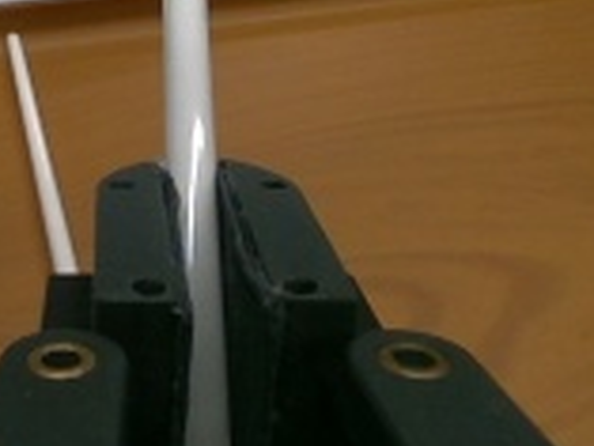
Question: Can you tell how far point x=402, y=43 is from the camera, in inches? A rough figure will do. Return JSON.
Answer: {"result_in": 11}

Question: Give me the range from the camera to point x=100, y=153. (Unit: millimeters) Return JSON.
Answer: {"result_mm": 223}

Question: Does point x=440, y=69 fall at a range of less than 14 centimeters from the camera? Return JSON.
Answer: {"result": false}

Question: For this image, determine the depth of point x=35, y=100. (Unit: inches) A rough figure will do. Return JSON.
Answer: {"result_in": 9}

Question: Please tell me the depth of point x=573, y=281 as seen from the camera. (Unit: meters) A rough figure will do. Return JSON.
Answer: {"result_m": 0.23}

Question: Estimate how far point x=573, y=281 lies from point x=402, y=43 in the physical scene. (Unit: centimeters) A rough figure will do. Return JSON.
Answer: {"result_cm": 10}

